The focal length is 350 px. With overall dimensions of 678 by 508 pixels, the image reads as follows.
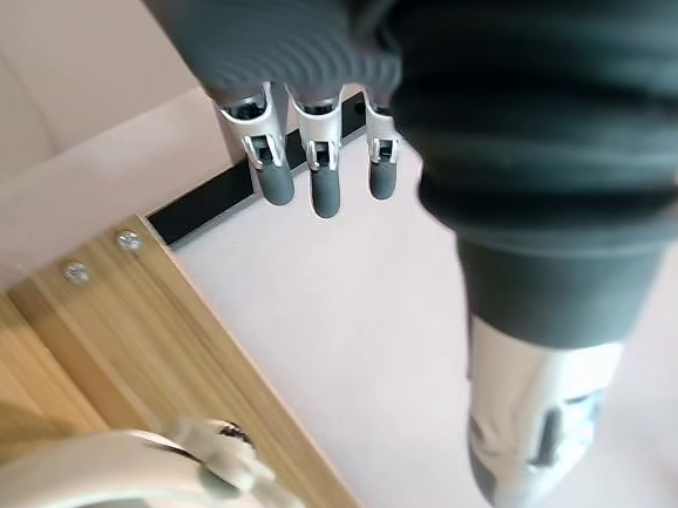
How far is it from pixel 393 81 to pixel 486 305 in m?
0.049

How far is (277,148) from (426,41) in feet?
0.330

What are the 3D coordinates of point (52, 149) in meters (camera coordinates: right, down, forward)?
(-0.165, -0.060, 0.213)

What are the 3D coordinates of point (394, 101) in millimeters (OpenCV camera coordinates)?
(10, -26, 61)

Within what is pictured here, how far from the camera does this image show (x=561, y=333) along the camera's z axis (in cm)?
6.1

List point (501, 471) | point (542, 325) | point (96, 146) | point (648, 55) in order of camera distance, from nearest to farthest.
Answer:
point (648, 55), point (542, 325), point (501, 471), point (96, 146)

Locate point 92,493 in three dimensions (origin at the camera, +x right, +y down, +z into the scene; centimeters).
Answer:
(-5.5, 5.4, 8.2)

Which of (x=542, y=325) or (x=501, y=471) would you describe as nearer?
(x=542, y=325)

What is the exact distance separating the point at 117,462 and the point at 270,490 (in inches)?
1.93

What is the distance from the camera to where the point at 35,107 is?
0.712 feet

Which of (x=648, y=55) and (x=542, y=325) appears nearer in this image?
(x=648, y=55)

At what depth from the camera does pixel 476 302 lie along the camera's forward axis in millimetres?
65

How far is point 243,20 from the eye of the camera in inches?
2.43

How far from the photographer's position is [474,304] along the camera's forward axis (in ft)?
0.218

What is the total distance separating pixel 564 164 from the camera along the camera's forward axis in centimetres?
4.5

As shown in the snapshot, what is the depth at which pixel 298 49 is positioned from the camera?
7.1cm

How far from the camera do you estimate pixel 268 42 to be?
68 millimetres

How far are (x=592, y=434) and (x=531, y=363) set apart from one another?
1.079 ft

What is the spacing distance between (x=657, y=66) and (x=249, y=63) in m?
0.068

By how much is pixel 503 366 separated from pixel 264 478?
0.260ft

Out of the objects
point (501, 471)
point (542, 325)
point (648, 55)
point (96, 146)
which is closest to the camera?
point (648, 55)

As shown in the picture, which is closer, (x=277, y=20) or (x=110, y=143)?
(x=277, y=20)

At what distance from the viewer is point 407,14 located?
0.048 meters
